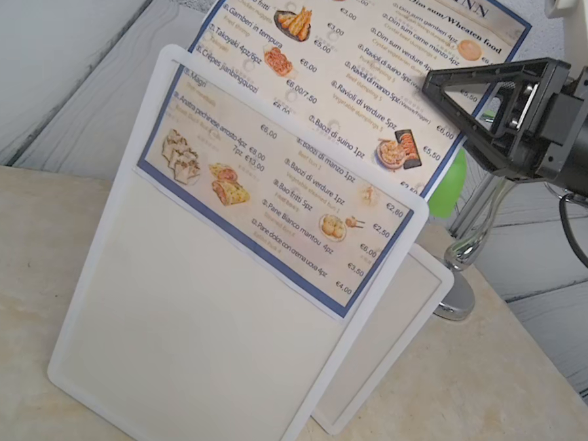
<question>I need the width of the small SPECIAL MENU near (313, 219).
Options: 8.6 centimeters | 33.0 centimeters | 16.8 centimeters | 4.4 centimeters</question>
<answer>8.6 centimeters</answer>
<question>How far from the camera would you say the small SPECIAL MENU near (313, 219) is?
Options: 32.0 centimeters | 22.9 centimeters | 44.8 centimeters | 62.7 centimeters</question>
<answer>32.0 centimeters</answer>
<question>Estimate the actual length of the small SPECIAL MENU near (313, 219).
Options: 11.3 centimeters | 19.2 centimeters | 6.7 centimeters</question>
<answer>19.2 centimeters</answer>
